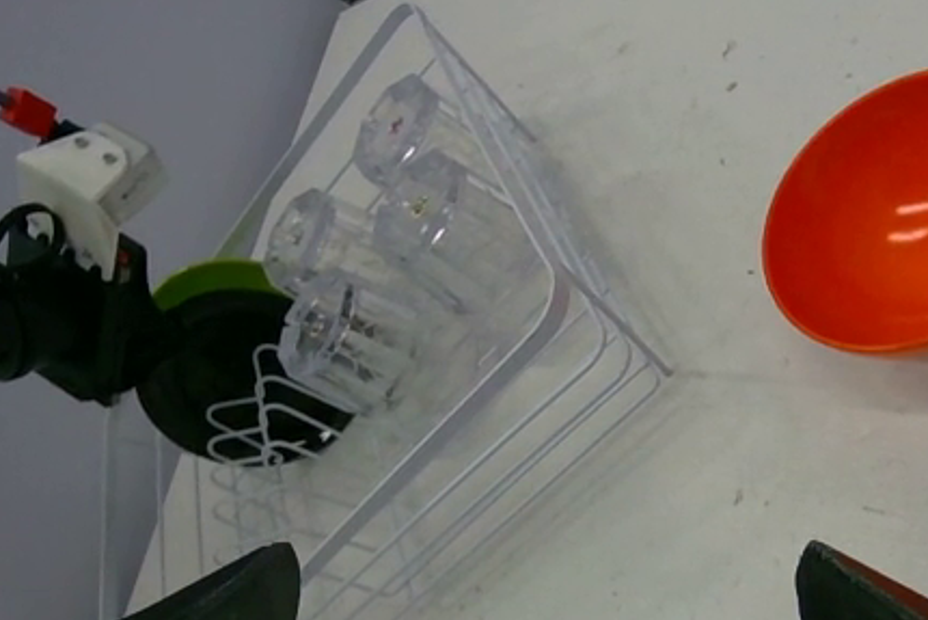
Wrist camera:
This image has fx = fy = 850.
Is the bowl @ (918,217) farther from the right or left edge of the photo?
Left.
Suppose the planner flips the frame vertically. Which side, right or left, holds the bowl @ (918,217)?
Right.
